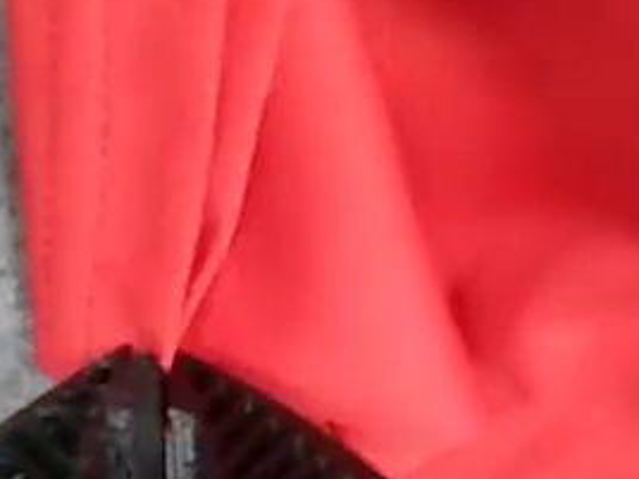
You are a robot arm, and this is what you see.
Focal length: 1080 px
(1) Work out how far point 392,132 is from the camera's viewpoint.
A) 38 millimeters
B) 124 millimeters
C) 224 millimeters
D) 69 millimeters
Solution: B
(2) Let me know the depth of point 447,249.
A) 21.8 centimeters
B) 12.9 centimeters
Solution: B
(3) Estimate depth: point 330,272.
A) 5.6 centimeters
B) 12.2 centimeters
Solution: B
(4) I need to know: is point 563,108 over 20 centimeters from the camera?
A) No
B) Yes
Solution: A
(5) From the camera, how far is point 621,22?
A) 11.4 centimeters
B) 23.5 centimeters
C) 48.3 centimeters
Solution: A
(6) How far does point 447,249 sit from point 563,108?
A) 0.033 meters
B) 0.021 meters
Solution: B
